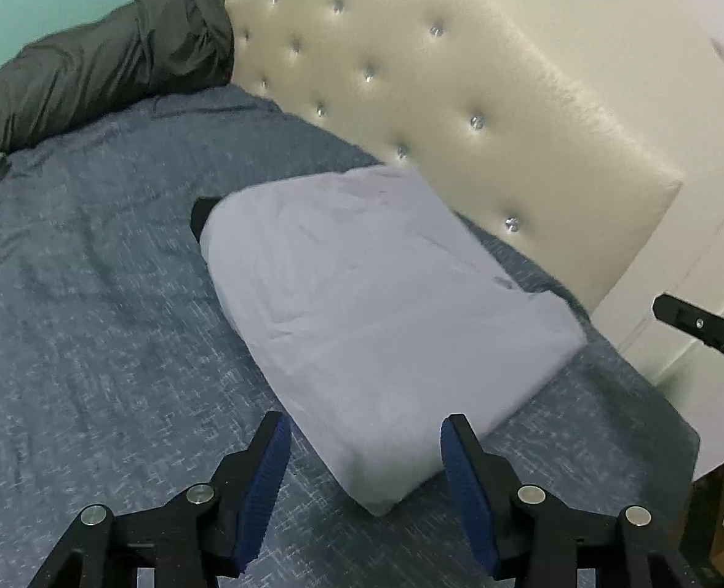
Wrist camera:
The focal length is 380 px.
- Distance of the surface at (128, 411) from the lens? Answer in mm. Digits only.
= 267
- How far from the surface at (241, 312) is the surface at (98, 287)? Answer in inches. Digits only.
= 7.8
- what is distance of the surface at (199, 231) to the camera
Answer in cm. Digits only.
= 38.7
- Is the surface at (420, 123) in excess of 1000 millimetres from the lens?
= No.
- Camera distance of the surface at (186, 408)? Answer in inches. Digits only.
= 11.0
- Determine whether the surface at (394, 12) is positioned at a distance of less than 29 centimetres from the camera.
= No.
